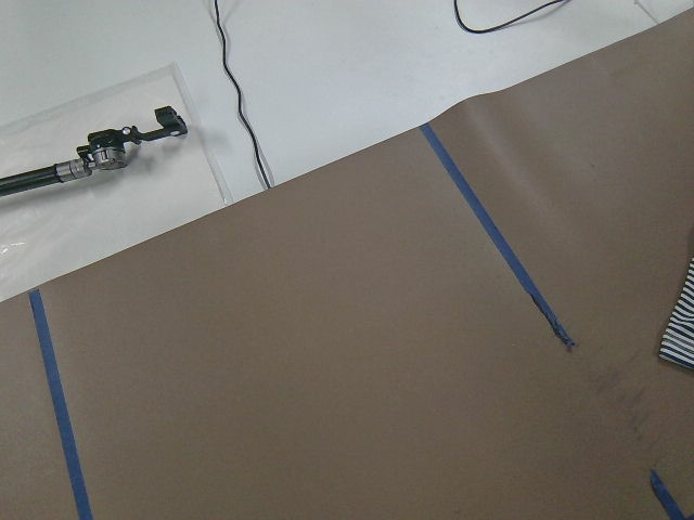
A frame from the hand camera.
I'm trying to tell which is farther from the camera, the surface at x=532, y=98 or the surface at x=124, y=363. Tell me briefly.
It's the surface at x=532, y=98.
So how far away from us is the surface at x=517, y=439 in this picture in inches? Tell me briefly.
That's 15.6 inches.
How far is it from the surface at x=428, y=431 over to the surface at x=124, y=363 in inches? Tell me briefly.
Around 10.4 inches, point to point.
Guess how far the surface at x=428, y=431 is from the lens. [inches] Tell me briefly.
Its depth is about 15.8 inches.
